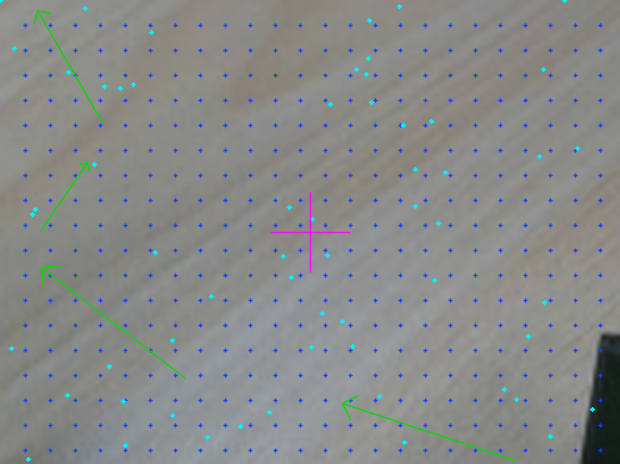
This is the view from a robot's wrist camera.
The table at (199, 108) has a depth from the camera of 15.2cm.
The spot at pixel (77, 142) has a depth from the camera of 14.4cm.
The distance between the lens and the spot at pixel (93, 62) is 15.6cm.
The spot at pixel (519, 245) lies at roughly 14.0cm from the camera.
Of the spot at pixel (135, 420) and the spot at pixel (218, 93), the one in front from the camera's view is the spot at pixel (135, 420).
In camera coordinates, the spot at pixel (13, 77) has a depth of 15.2cm.
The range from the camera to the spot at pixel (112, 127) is 14.7cm.
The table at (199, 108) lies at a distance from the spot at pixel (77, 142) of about 2.3cm.
